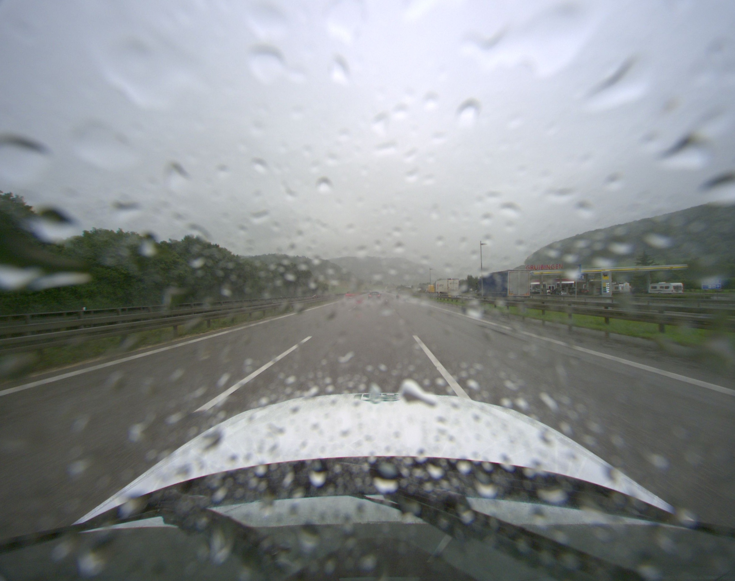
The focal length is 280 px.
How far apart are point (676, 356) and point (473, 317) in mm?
8922

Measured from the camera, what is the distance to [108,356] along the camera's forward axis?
6908mm

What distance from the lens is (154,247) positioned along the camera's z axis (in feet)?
134

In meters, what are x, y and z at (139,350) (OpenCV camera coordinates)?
(-6.57, 1.72, 7.73)

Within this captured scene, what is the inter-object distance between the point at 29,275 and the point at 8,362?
2843 cm

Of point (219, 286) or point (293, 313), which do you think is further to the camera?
point (219, 286)

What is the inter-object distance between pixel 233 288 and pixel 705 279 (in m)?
78.3

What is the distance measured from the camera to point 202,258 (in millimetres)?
48585

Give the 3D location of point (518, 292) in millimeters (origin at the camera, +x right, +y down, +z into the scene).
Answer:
(16713, 448, 31439)

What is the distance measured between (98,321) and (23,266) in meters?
28.1

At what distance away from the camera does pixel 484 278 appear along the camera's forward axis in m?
38.9

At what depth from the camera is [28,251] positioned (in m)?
26.3

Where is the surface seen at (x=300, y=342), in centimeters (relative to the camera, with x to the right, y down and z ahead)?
(-214, 158, 819)

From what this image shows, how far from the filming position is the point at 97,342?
25.3 ft

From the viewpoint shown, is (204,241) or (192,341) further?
(204,241)

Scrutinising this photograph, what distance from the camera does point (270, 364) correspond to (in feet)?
18.9

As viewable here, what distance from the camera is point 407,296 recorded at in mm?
38907

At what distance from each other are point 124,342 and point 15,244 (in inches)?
1094

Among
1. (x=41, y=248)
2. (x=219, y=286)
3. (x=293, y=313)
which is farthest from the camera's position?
(x=219, y=286)

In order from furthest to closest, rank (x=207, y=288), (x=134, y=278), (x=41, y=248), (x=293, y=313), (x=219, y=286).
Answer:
(x=219, y=286), (x=207, y=288), (x=134, y=278), (x=41, y=248), (x=293, y=313)

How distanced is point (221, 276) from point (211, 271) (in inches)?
123

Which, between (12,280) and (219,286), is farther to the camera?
(219,286)

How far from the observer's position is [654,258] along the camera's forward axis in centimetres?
7694
